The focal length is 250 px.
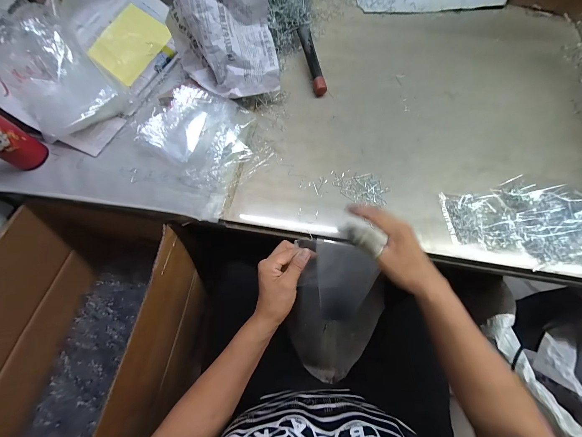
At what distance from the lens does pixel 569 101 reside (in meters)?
0.518

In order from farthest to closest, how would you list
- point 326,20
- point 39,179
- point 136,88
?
point 326,20
point 136,88
point 39,179

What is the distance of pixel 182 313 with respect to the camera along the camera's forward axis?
1.775 ft

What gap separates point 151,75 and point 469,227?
75.2 cm

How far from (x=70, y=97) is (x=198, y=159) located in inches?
12.45

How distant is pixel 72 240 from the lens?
0.625 metres

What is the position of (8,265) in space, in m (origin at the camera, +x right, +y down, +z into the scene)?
(-0.569, 0.095, 0.498)

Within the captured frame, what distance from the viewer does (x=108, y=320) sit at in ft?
2.079

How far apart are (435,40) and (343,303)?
0.677m

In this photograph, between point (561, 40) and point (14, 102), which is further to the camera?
point (561, 40)

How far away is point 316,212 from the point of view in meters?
0.449

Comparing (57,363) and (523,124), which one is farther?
(57,363)

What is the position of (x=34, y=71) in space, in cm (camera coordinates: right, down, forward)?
(-56.8, -32.5, 54.7)

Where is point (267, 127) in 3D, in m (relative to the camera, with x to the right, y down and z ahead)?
(-0.050, -0.196, 0.531)

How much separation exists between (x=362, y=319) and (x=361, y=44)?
0.979 m

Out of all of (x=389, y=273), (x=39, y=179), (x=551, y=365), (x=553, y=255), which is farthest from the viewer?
(x=39, y=179)

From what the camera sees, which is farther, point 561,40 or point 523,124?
point 561,40

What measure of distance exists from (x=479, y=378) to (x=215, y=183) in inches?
19.17

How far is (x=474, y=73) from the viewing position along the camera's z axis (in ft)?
1.872

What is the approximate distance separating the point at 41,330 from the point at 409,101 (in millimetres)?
979

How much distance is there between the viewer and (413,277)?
1.001ft

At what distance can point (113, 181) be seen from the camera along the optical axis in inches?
19.59

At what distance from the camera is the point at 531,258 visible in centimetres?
39.8
